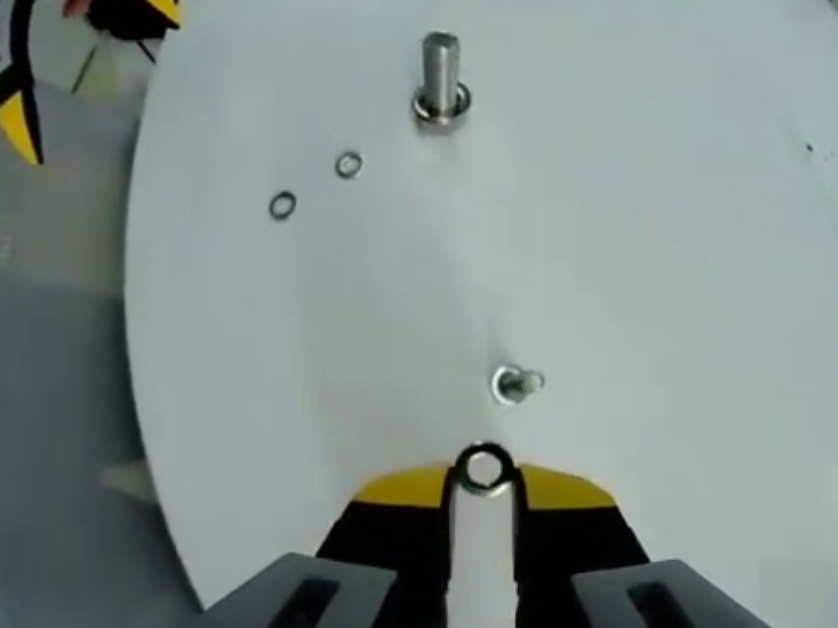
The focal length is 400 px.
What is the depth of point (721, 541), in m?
0.182
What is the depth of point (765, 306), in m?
0.223
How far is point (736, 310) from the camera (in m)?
0.221
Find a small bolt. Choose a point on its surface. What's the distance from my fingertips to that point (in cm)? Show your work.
Where the fingertips would meet: pixel (481, 477), depth ≈ 12.5 cm
Small bolt: pixel (512, 384), depth ≈ 20.4 cm
Forward = object depth - fingertip depth = 20.4 - 12.5 = 7.9 cm
Right of the fingertips ≈ 1.8 cm
Down from the fingertips ≈ -1.5 cm
Distance = sqrt(forward^2 + right^2 + down^2) = sqrt(7.9^2 + 1.8^2 + (-1.5)^2) = 8.2 cm
